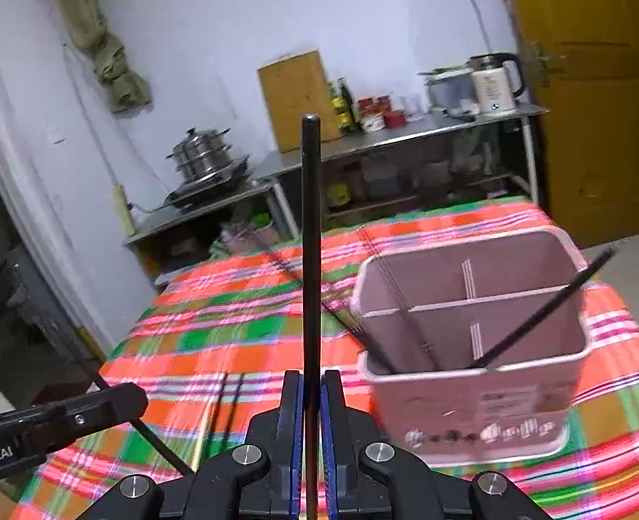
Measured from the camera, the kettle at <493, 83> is 108.6 cm away.
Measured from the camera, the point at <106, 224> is 136.4 cm away.
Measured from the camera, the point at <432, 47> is 142.0 cm away.
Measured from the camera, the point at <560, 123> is 118.0 cm away.
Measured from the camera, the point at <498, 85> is 108.1 cm away.
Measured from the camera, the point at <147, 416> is 38.3 cm away.
